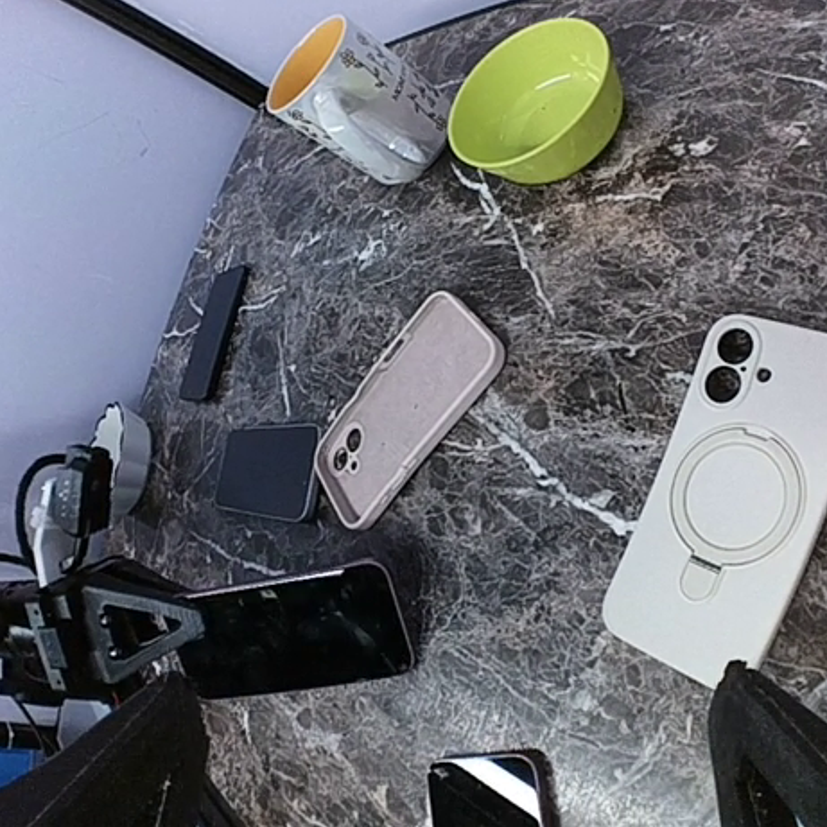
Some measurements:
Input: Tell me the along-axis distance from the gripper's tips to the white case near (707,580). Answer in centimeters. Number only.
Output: 11.2
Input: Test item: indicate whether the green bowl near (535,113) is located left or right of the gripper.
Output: right
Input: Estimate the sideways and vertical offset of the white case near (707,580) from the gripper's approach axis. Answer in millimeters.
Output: right: 100; down: 75
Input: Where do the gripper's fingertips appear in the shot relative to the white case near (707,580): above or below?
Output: below
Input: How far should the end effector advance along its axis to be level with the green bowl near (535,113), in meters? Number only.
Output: 0.346
